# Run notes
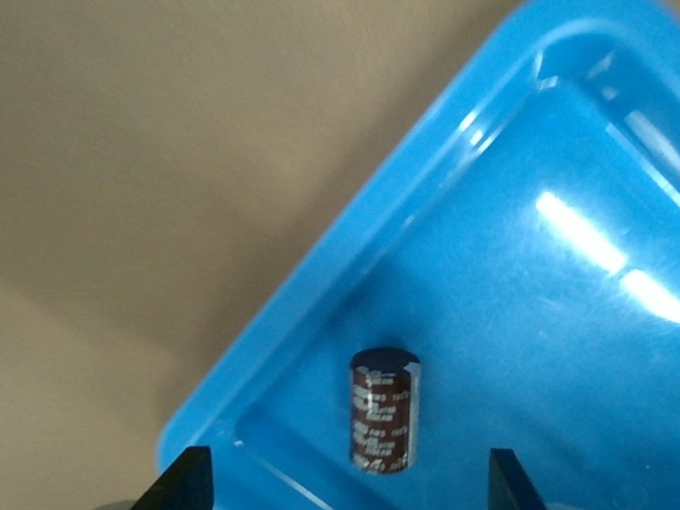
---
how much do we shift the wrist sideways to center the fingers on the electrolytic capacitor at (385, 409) right 1.2 centimeters
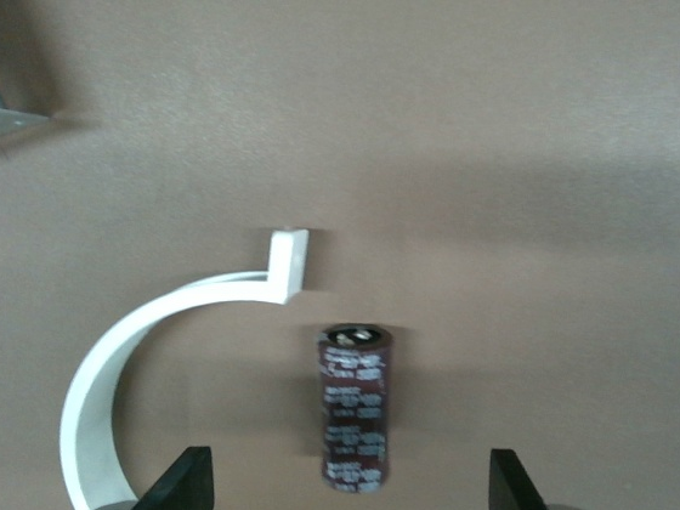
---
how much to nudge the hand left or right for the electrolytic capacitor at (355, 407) right 0.1 centimeters
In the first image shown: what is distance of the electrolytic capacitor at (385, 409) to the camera 18.5 centimeters
